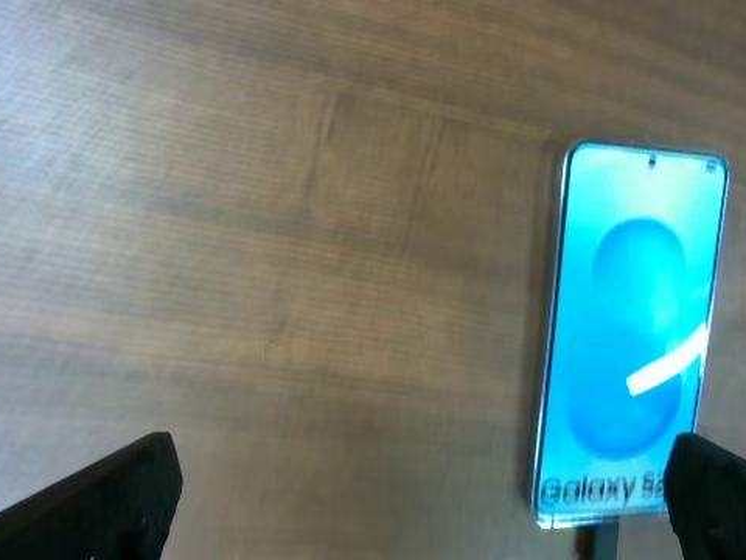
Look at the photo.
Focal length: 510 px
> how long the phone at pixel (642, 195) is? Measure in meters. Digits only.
0.15
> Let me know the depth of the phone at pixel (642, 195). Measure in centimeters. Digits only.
19
